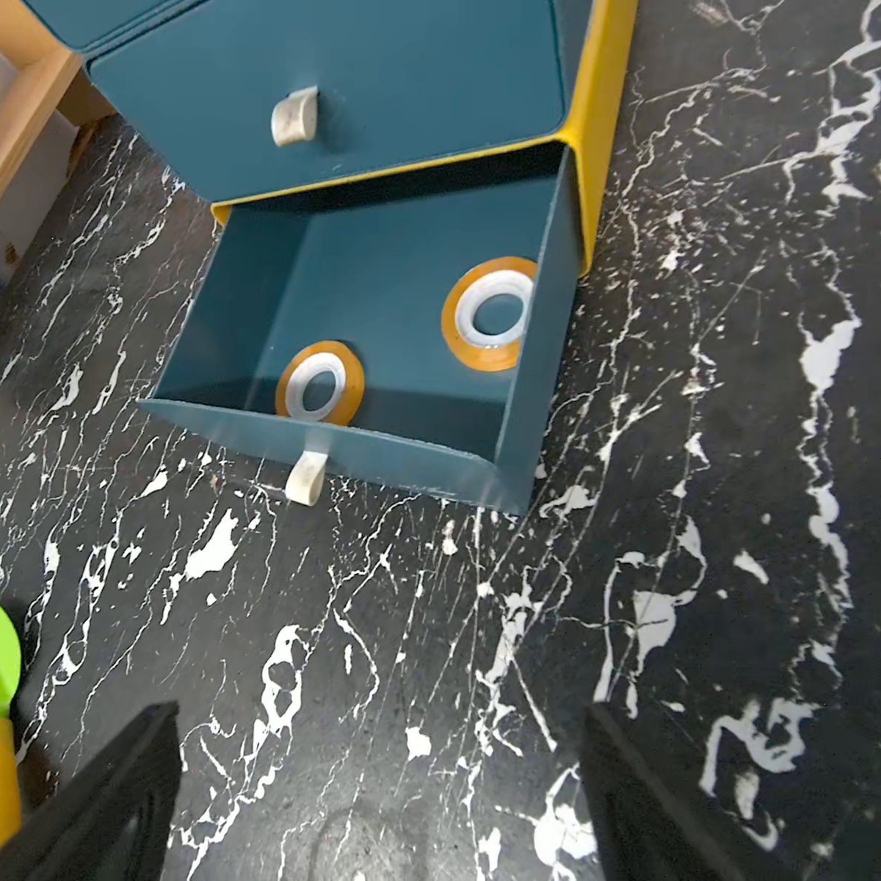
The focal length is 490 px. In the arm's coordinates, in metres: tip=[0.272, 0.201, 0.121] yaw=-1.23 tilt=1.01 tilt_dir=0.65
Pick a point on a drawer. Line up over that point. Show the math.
Drawer: pixel (438, 78)
Where the gripper would land: (513, 723)
Error right in the image ≈ 0.021 m, after correcting for the viewing angle (in raw pixels, the point is left of the landing spot)
Error up in the image ≈ 0.179 m
Image right, in the arm's axes = (cos(yaw), sin(yaw)) = (cos(-1.23), sin(-1.23)) = (0.334, -0.942)
Image up, in the arm's axes = (-sin(yaw), cos(yaw)) = (0.942, 0.334)
Move = error right × image right + error up × image up = 0.021 × (0.334, -0.942) + 0.179 × (0.942, 0.334) = (0.176, 0.040) m
Goal = tip + move = (0.272, 0.201) + (0.176, 0.040) = (0.448, 0.241) m
Length of the move = √(0.176² + 0.040²) = 0.180 m
Lined up to begin with (within 0.02 m)? 0.180 ≥ 0.02, so no
